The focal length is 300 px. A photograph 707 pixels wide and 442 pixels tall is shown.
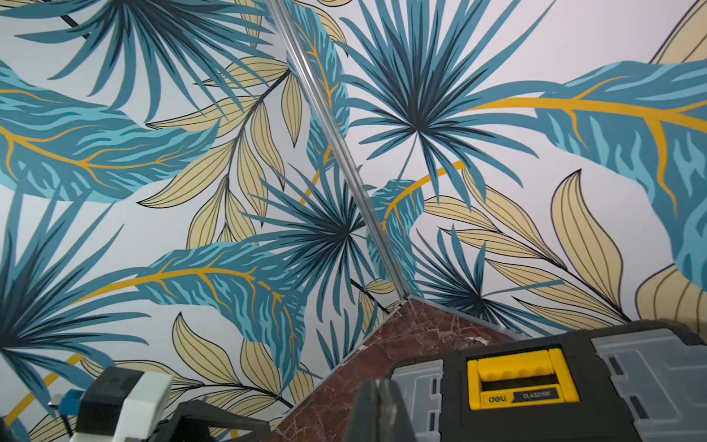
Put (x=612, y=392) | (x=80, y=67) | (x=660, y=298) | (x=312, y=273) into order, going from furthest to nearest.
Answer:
(x=312, y=273), (x=80, y=67), (x=660, y=298), (x=612, y=392)

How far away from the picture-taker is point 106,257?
64.1 cm

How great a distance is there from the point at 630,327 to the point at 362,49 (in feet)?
2.08

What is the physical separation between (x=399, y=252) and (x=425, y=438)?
1.928 ft

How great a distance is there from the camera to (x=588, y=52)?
34.5 centimetres

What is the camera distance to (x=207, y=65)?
0.71 metres

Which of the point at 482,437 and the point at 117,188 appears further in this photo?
the point at 117,188

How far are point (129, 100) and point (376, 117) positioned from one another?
0.51 metres

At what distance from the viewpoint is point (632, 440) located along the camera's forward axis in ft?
0.85

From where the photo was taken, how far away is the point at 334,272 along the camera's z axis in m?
0.90

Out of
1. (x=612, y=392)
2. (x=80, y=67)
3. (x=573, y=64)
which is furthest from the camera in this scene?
(x=80, y=67)

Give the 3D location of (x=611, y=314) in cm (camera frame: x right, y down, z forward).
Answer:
(43.0, 14.6, 46.8)

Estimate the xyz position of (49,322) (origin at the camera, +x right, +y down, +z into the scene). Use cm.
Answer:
(-56.3, 17.8, 60.8)

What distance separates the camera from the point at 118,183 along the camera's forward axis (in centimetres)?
64.4

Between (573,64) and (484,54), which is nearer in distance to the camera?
(573,64)

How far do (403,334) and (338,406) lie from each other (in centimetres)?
23.2

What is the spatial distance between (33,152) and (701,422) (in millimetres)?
987

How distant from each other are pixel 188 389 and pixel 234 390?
10.1cm

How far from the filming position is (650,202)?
36.0 cm

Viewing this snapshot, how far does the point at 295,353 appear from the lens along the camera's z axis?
2.763 ft

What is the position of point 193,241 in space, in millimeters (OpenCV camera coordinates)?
(-357, 43, 712)

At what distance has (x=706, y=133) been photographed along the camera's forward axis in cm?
29.4

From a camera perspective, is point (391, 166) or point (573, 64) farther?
point (391, 166)
